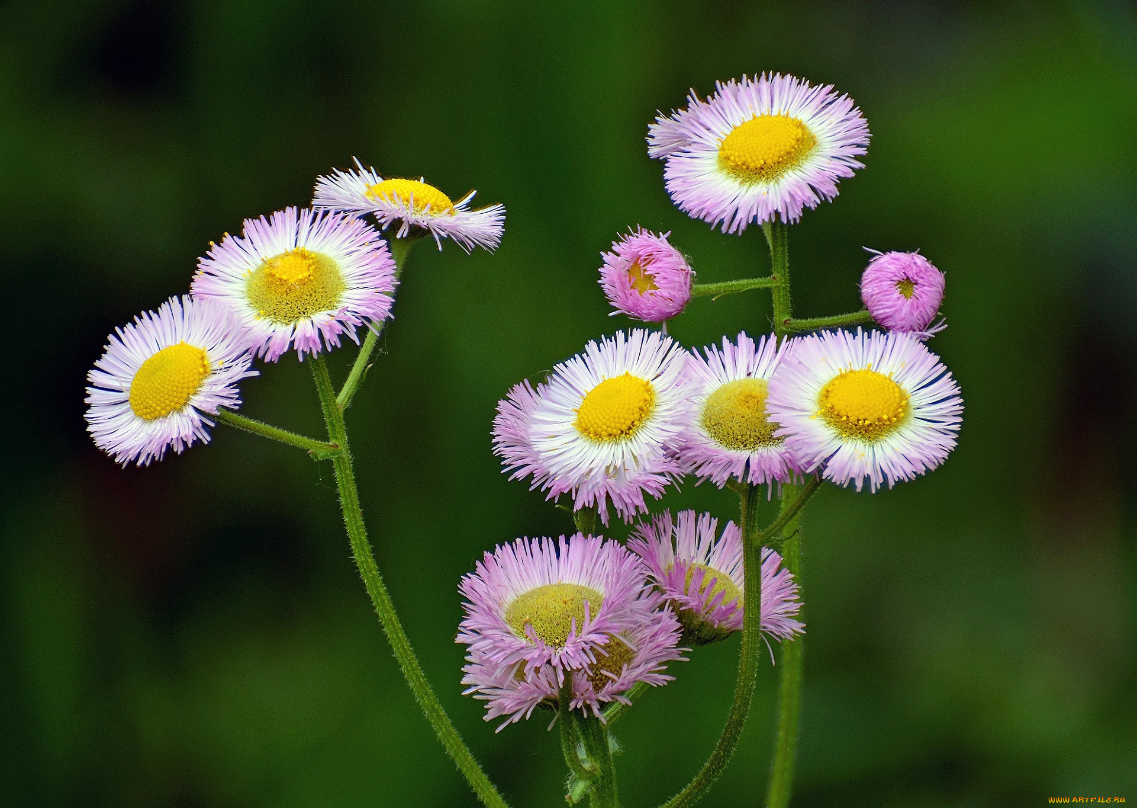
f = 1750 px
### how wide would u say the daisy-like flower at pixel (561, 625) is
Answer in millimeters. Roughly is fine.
Approx. 21 mm.

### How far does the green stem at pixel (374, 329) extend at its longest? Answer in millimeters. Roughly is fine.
Approx. 18 mm.

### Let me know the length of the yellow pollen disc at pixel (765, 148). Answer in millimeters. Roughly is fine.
Approx. 10 mm.

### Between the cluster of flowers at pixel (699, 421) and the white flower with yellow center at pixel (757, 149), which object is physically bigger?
The cluster of flowers.

